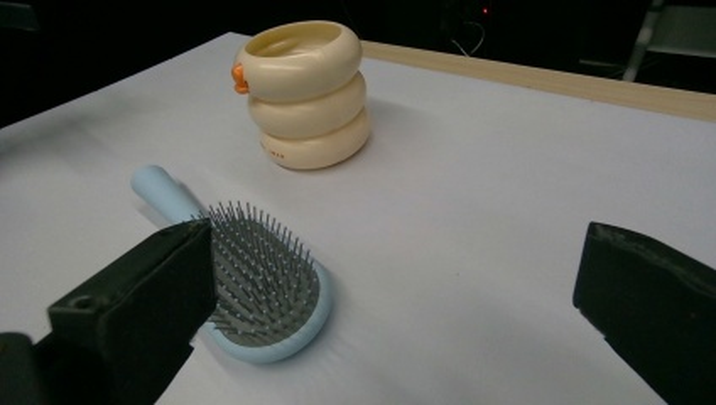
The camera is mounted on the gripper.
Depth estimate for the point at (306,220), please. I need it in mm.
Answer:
About 278 mm from the camera.
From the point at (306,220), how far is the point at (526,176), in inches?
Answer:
The distance is about 7 in.
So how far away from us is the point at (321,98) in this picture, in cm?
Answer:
I'd say 28 cm.
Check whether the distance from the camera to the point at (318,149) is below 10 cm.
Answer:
Nope
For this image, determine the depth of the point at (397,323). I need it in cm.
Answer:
21 cm, roughly.
